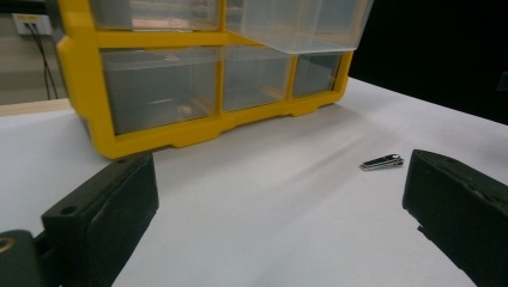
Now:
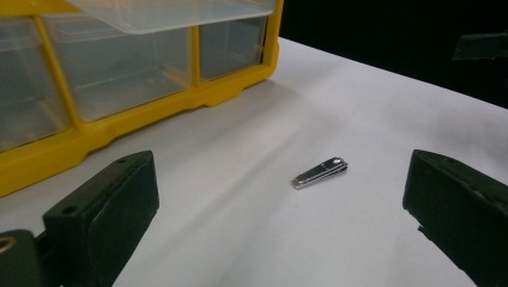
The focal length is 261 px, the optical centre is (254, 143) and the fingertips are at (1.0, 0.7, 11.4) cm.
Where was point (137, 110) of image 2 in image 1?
[250, 110]
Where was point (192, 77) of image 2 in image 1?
[286, 92]
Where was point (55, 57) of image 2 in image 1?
[223, 69]
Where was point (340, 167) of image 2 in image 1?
[397, 161]
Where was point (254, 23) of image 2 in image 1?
[326, 64]
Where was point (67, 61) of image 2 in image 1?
[226, 72]
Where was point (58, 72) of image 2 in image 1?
[221, 78]
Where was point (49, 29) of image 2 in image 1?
[226, 52]
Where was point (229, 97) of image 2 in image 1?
[307, 112]
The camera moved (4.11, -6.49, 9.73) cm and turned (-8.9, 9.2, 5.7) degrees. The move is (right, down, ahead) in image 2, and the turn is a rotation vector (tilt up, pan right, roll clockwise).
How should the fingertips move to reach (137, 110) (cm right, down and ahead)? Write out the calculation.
Match in image 1: (250, 110)
Lens distortion: small
Without the rotation = (250, 110) rotated by (8.9, -9.2, -5.7) degrees = (201, 69)
Shift in x = 201 - 137 = 64 px
Pixels from centre = 201 - 254 = -53 px
Depth = (focal length × move right - pixels from centre × move ahead) / shift = (261 × 4.11 - (-53) × 9.73) / 64 = (1072.71 - (-515.69)) / 64 = 1588.4 / 64 = 24.8 cm
Right of the camera = (x - centre x) × depth / focal length = (137 - 254) × 24.8 / 261 = -11.1 cm
Down from the camera = (y - centre y) × depth / focal length = (110 - 143) × 24.8 / 261 = -3.1 cm
From the fingertips = (right, down, depth) - fingertips = (-11.1, -3.1, 24.8) - (1.0, 0.7, 11.4) = (-12.1, -3.8, 13.4) cm
Is that point where the fingertips would close? no
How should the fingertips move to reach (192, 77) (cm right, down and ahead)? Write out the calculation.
Match in image 1: (286, 92)
Lens distortion: small
Without the rotation = (286, 92) rotated by (8.9, -9.2, -5.7) degrees = (237, 48)
Shift in x = 237 - 192 = 45 px
Pixels from centre = 237 - 254 = -17 px
Depth = (focal length × move right - pixels from centre × move ahead) / shift = (261 × 4.11 - (-17) × 9.73) / 45 = (1072.71 - (-165.41)) / 45 = 1238.12 / 45 = 27.5 cm
Right of the camera = (x - centre x) × depth / focal length = (192 - 254) × 27.5 / 261 = -6.5 cm
Down from the camera = (y - centre y) × depth / focal length = (77 - 143) × 27.5 / 261 = -7.0 cm
From the fingertips = (right, down, depth) - fingertips = (-6.5, -7.0, 27.5) - (1.0, 0.7, 11.4) = (-7.5, -7.7, 16.1) cm
Is that point where the fingertips would close? no
